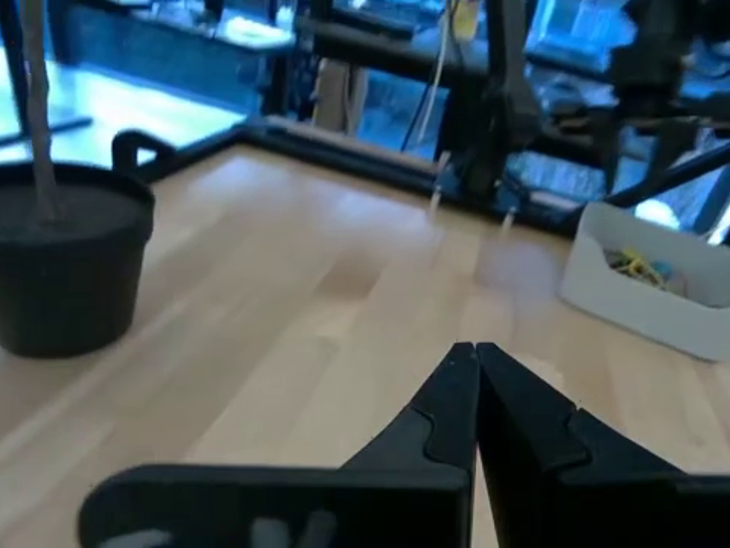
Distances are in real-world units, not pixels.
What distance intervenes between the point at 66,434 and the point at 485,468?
0.947 ft

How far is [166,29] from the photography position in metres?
1.929

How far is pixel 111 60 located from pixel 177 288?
150.68 inches

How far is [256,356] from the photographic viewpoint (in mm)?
376

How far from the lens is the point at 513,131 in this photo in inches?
24.45

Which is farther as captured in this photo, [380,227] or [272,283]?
[380,227]

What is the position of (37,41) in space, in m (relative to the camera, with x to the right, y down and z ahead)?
(-0.173, -0.123, 0.279)

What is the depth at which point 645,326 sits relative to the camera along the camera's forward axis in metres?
0.482

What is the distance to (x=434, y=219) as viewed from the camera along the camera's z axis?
0.649 m

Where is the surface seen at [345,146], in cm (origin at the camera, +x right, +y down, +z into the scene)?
(-2.9, -20.3, 79.5)

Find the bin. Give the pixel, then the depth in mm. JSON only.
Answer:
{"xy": [668, 297], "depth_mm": 458}

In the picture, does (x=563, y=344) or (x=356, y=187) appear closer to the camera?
(x=563, y=344)

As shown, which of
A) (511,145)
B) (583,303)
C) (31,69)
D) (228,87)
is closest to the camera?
(31,69)

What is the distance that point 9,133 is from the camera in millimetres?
2649

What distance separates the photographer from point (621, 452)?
57 mm

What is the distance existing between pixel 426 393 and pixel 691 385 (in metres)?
0.470

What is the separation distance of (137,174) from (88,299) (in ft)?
0.978

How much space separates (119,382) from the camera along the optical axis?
0.335m
